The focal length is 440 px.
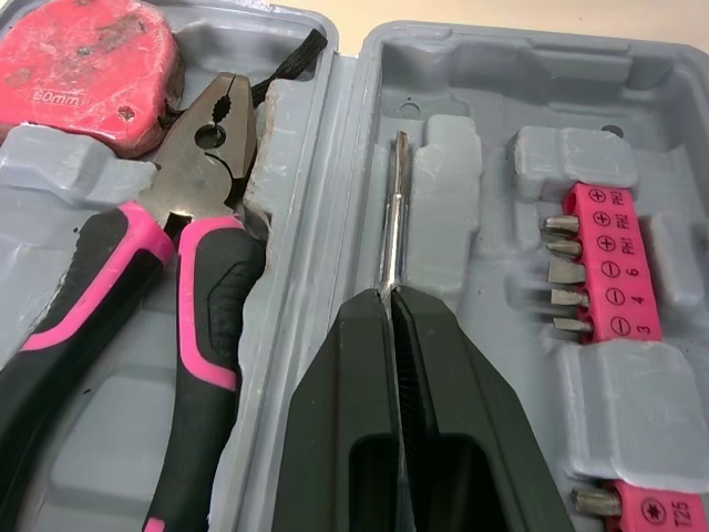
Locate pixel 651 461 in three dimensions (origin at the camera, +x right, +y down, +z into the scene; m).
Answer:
(0.062, 0.040, 0.089)

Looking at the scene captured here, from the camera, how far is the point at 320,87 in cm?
13.9

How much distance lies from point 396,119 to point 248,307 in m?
0.079

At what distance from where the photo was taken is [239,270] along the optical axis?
0.361 ft

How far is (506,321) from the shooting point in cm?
11.2

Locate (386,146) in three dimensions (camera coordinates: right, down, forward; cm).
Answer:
(0.9, -3.9, 13.6)

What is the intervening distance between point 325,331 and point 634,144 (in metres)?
0.123

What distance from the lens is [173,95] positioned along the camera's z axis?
5.70 inches

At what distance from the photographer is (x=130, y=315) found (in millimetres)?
112

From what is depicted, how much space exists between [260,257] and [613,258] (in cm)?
9.2

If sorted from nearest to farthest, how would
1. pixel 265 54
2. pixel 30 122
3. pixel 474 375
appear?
pixel 474 375 → pixel 30 122 → pixel 265 54

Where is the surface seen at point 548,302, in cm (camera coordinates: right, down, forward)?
(5.1, 0.8, 11.5)

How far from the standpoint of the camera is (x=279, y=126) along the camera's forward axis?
0.133 m

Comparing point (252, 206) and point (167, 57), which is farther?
point (167, 57)

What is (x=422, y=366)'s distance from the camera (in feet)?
0.230

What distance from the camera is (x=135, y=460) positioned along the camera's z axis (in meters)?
0.097

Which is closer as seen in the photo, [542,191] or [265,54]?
[542,191]

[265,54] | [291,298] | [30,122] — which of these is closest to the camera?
[291,298]

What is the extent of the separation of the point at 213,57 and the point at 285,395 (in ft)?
0.419

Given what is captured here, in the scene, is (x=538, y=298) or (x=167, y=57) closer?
(x=538, y=298)

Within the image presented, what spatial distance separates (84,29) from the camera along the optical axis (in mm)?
143

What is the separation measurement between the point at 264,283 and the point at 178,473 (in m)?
0.046
